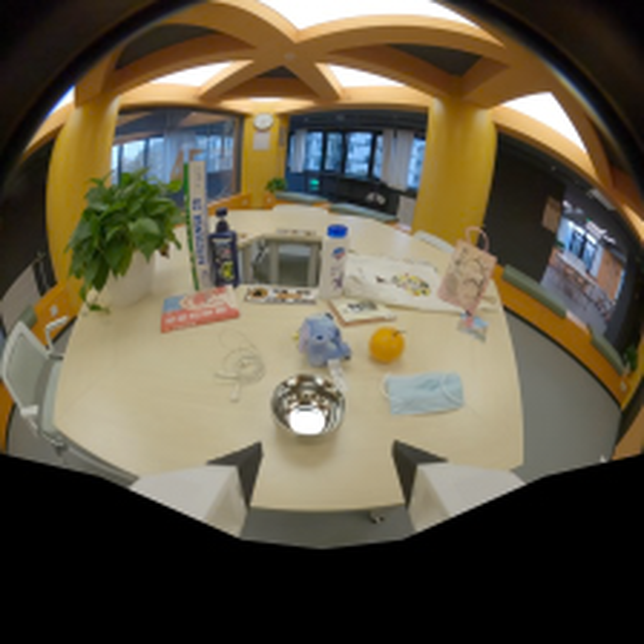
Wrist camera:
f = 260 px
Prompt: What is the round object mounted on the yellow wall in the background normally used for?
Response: It is used for telling the time.

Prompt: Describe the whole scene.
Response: A gripper is open over a pale wooden table in a room with yellow pillars and curved wooden ceiling beams. On the table are a leafy green plant, bottles, a shiny metal bowl, an orange fruit, a blue plush toy, a light blue face mask and several other items. Windows and a wall clock are visible in the background.

Prompt: Let me check the distance from the blue plush toy seen at (323, 343) to the worktop seen at (145, 403). (Unit: inches) No need to be exact. Say it as you would aloud.
Response: Fourteen inches.

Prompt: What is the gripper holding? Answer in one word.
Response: Nothing

